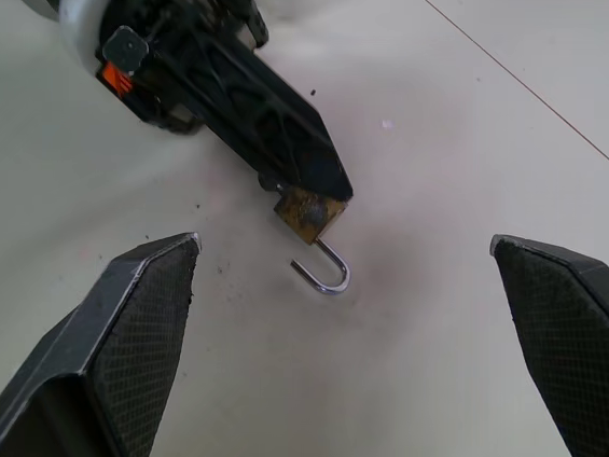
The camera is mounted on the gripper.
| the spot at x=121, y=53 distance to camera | 13.0 cm |
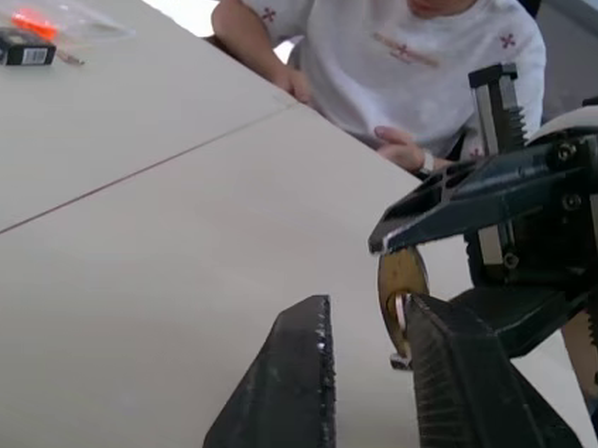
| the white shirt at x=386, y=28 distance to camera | 96.7 cm |
